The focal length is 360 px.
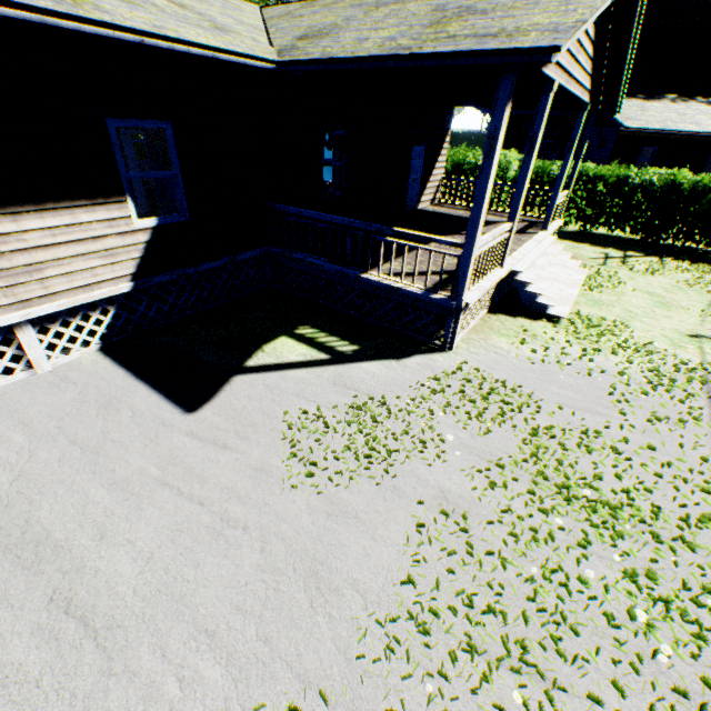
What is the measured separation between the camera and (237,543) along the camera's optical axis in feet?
11.8

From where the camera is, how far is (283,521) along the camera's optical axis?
3.84m

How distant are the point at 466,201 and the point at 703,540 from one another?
713 inches

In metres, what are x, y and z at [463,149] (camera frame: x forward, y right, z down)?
(18.89, 5.76, -10.95)

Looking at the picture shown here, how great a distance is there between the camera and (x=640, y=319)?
874cm

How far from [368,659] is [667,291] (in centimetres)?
1265

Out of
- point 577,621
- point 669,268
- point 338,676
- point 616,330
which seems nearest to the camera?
point 338,676

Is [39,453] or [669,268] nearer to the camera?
[39,453]

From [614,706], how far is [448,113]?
16454 millimetres

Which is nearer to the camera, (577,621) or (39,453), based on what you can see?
(577,621)

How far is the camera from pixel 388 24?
6.18 m

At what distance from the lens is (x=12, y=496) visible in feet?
12.9

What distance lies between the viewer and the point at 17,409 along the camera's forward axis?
5.06 metres

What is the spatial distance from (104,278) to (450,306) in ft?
19.7

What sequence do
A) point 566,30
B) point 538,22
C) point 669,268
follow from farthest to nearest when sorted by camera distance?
point 669,268
point 538,22
point 566,30

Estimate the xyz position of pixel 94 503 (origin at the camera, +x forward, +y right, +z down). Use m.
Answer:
(3.90, -2.86, 1.63)

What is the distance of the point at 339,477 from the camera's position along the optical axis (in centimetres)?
435

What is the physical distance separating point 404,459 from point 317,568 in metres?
1.71

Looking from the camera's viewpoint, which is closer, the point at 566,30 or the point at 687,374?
the point at 566,30

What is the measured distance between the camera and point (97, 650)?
284 cm

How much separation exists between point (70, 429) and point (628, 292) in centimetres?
1324

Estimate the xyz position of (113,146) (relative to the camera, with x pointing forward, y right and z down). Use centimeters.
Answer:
(550, -374, -324)

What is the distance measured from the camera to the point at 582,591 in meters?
3.36
